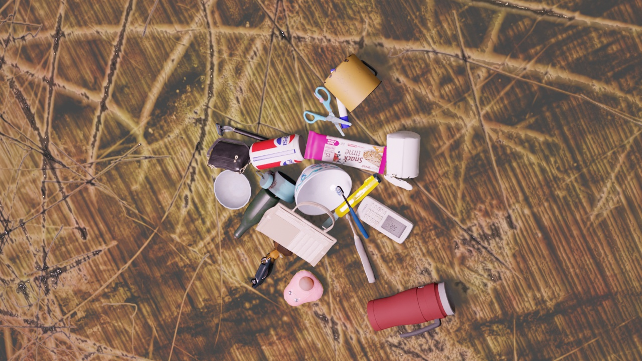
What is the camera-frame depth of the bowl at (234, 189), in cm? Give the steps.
Edges: (231, 170), (231, 209)
True size parallel to the image plane ≈ 10.3 cm
Size in the image = 209 − 170 = 39 px
Focal length ≈ 460 px
Depth = focal length × true size ÷ size in the image = 460 × 10.3 ÷ 39 = 121.5 cm
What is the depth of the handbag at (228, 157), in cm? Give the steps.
Edges: (207, 152), (250, 161)
True size parallel to the image plane ≈ 11.3 cm
Size in the image = √((250 − 207)² + (161 − 152)²) = 44 px
Depth = focal length × true size ÷ size in the image = 460 × 11.3 ÷ 44 = 118.1 cm
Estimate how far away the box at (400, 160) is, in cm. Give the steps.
Edges: (406, 130), (403, 188)
True size parallel to the image plane ≈ 13.4 cm
Size in the image = √((406 − 403)² + (188 − 130)²) = 58 px
Depth = focal length × true size ÷ size in the image = 460 × 13.4 ÷ 58 = 106.3 cm
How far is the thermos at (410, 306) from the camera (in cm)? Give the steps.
Edges: (369, 323), (449, 300)
True size parallel to the image plane ≈ 20.1 cm
Size in the image = √((449 − 369)² + (323 − 300)²) = 83 px
Depth = focal length × true size ÷ size in the image = 460 × 20.1 ÷ 83 = 111.4 cm
